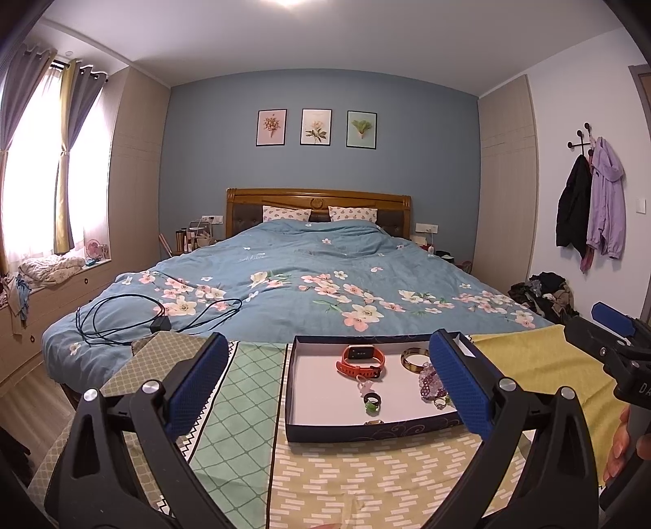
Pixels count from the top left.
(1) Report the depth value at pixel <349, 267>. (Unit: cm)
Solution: about 120 centimetres
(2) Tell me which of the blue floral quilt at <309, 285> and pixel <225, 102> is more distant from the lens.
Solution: pixel <225, 102>
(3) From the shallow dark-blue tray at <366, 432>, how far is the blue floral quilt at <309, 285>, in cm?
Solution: about 61 centimetres
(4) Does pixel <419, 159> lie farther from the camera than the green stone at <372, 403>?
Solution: yes
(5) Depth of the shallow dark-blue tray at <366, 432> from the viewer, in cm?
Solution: about 21 centimetres
